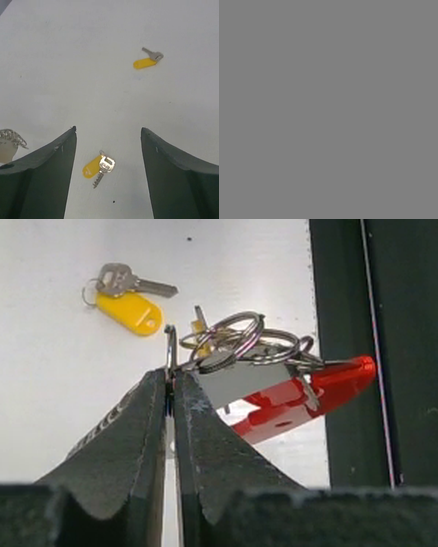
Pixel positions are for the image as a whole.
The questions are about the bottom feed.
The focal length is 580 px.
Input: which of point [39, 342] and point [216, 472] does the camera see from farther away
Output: point [39, 342]
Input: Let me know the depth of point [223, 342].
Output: 18.5 centimetres or so.
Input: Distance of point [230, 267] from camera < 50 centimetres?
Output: yes
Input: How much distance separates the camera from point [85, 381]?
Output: 35.5 centimetres or so.
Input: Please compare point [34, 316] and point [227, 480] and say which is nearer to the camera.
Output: Point [227, 480], I think.
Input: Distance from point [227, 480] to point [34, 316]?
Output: I'd say 31.4 centimetres.
